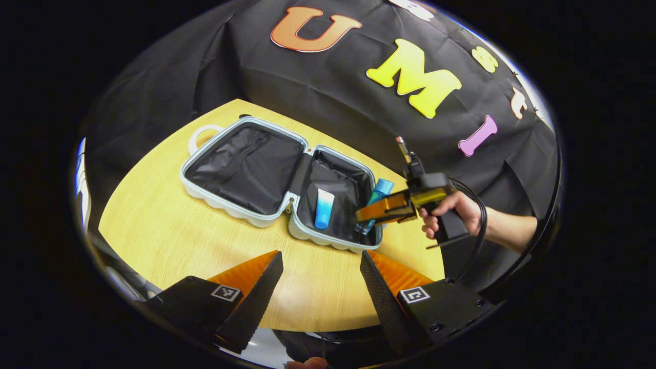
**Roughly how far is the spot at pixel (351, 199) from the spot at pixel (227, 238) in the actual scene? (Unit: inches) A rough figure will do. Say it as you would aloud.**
Fourteen inches.

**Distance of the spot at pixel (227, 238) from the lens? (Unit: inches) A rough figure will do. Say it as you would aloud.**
Nine inches.

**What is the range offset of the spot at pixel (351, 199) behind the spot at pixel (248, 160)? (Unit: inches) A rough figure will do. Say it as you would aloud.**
Six inches.

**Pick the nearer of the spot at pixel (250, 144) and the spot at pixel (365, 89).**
The spot at pixel (250, 144).

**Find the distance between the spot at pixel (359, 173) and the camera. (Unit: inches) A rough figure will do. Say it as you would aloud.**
Twenty-one inches.

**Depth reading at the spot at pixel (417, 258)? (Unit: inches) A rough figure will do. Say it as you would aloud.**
Nineteen inches.

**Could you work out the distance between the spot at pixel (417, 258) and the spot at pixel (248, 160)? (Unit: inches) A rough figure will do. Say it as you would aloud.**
Twenty-six inches.

